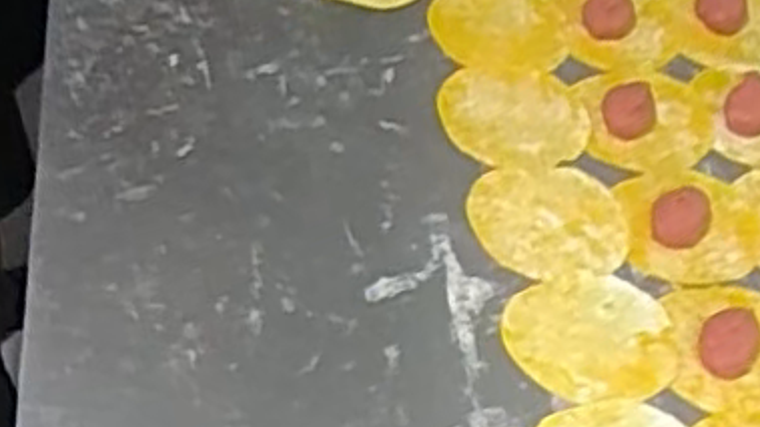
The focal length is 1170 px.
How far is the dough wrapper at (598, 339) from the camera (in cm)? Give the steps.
Edges: (501, 339), (671, 339)
Physical span ≈ 9.1 cm
Apparent span = 671 − 501 = 170 px
Depth = focal length × physical span ÷ apparent span = 1170 × 9.1 ÷ 170 = 62.6 cm
